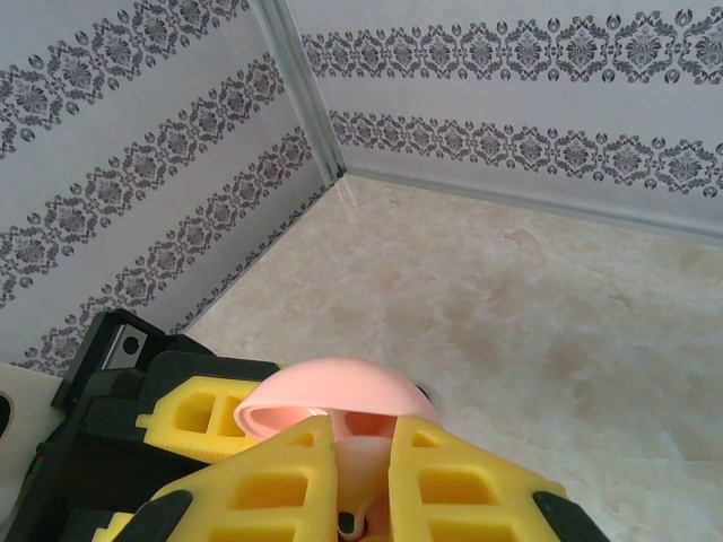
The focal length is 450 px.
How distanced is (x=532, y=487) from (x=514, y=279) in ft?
1.69

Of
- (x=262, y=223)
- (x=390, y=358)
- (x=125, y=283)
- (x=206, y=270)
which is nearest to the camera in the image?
(x=390, y=358)

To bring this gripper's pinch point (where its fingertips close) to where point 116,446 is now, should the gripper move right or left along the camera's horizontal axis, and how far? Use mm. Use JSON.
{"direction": "left", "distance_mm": 70}

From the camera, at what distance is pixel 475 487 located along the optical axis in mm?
72

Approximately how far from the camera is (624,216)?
575 millimetres

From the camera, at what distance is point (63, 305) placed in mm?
592

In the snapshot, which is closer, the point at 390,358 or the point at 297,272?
the point at 390,358

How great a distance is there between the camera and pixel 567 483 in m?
0.38

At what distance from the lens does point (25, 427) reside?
12.5cm

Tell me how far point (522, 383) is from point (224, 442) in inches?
15.97

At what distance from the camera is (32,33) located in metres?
0.49

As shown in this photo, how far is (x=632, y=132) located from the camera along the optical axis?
1.672 feet

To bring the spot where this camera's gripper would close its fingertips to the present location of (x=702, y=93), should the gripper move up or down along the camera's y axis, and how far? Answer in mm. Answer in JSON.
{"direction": "up", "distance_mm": 219}

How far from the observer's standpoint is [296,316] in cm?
61.9

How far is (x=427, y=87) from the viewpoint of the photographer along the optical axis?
0.64 m

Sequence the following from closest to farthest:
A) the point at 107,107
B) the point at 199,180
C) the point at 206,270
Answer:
the point at 107,107
the point at 199,180
the point at 206,270

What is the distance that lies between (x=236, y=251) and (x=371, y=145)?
1.001 ft

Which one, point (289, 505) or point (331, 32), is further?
point (331, 32)

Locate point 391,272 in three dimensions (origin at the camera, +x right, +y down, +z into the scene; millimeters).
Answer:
(42, -4, 625)

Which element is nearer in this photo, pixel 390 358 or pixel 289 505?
pixel 289 505

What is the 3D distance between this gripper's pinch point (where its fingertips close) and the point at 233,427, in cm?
4.2

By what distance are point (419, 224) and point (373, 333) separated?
20.6cm

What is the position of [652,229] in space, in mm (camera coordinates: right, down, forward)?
(358, -57, 542)

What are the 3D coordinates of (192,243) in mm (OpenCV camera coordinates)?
(-273, -52, 715)

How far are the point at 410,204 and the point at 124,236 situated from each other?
0.43m

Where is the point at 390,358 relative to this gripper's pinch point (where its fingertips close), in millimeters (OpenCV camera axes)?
(33, 63, 433)

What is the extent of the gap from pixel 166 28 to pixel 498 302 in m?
0.57
